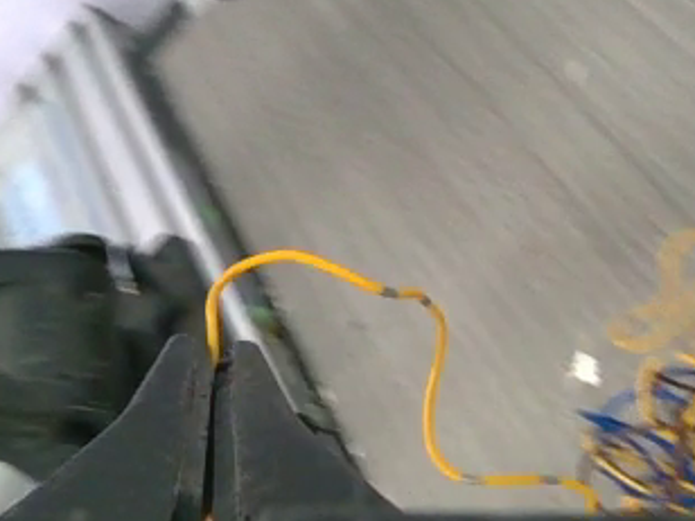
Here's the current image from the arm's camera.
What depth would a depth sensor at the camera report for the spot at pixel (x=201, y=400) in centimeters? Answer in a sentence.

It's 11.4cm away.

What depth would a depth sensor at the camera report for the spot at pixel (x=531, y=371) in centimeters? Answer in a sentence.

It's 37.9cm away.

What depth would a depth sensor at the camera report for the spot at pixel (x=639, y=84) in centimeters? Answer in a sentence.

It's 38.6cm away.

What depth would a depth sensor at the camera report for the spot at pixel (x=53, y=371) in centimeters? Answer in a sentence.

It's 35.1cm away.

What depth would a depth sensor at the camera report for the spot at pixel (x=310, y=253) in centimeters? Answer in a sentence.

It's 46.1cm away.

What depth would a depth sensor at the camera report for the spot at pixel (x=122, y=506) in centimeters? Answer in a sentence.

It's 8.1cm away.

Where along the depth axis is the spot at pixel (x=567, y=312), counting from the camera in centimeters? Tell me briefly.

37.8cm, roughly.

